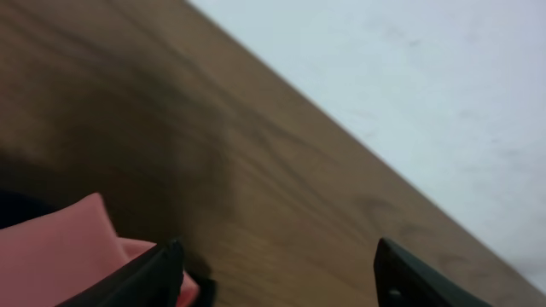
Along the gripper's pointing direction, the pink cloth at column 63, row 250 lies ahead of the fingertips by 5.0 cm.
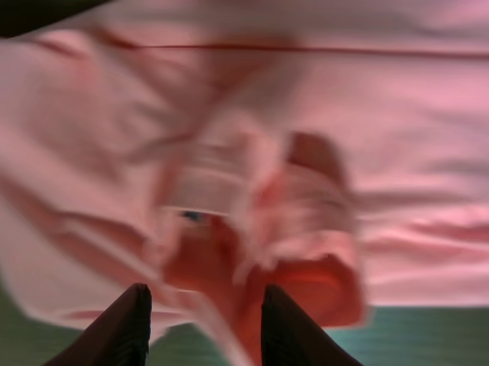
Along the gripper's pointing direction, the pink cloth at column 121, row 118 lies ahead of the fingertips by 10.5 cm.
